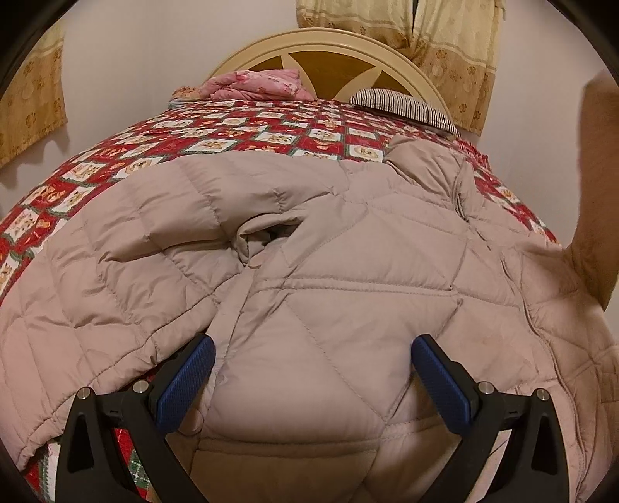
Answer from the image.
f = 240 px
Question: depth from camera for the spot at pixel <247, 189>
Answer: 0.163 metres.

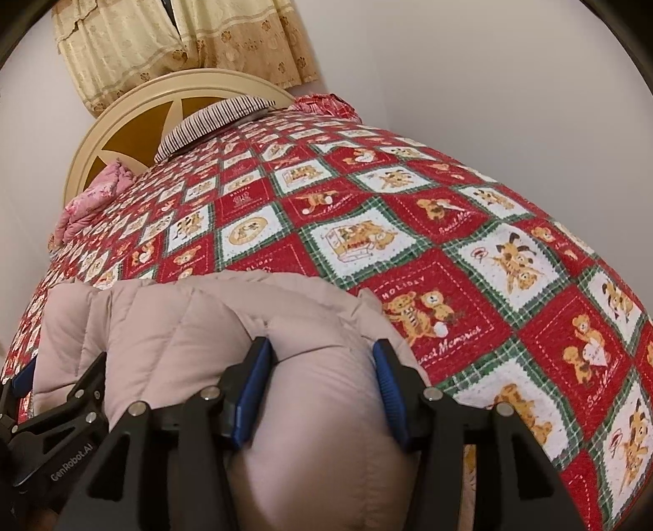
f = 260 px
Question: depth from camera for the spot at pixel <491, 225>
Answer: 0.197 metres.

